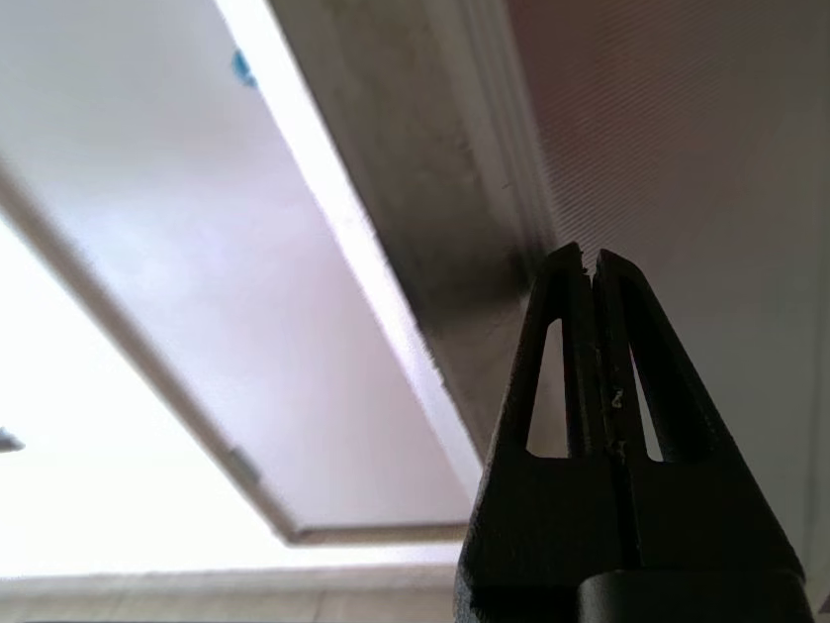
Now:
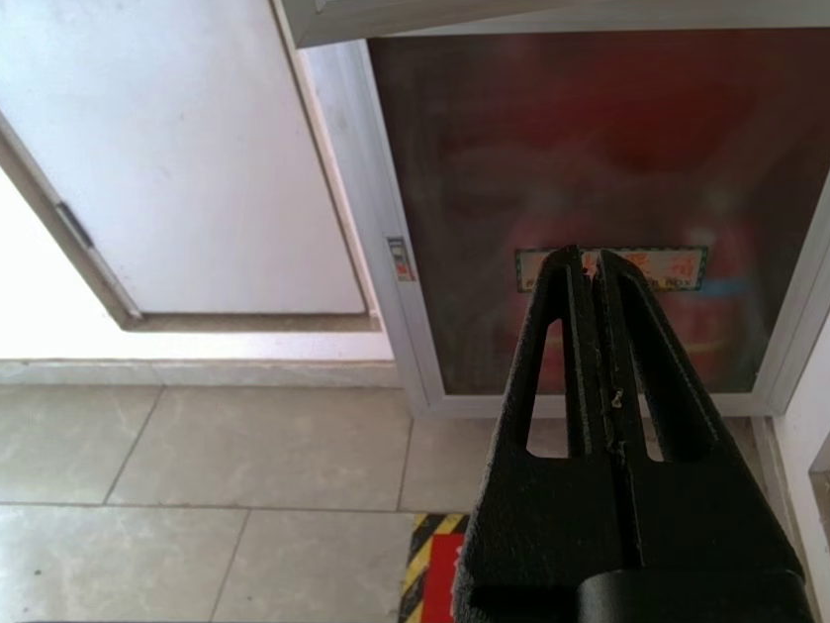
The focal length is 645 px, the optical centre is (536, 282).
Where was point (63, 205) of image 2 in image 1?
[236, 451]
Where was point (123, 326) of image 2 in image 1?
[286, 543]
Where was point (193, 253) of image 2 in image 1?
[345, 480]
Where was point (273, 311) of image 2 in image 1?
[418, 522]
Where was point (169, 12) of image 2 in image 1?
[317, 303]
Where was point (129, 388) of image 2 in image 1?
[293, 595]
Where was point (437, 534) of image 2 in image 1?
out of view
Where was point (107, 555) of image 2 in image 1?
out of view
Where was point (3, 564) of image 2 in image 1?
out of view
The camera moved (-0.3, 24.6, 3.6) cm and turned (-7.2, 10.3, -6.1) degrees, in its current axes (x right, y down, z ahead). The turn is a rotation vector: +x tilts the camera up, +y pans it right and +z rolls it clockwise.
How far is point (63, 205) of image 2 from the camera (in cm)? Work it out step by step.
Same point in image 1: (236, 451)
Lens distortion: small
Without the rotation = (236, 451) rotated by (7.2, -10.3, 6.1) degrees = (76, 339)
Shift in y = 339 − 205 = 134 px
Pixels from centre = 339 − 282 = 57 px
Depth = (focal length × move down − pixels from centre × move ahead) / shift = (645 × 24.6 − 57 × 3.6) / 134 = (15867 − 205.2) / 134 = 15661.8 / 134 = 116.9 cm
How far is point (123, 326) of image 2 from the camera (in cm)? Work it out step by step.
Same point in image 1: (286, 543)
Lens distortion: small
Without the rotation = (286, 543) rotated by (7.2, -10.3, 6.1) degrees = (131, 437)
Shift in y = 437 − 326 = 111 px
Pixels from centre = 437 − 282 = 155 px
Depth = (focal length × move down − pixels from centre × move ahead) / shift = (645 × 24.6 − 155 × 3.6) / 111 = (15867 − 558) / 111 = 15309 / 111 = 137.9 cm
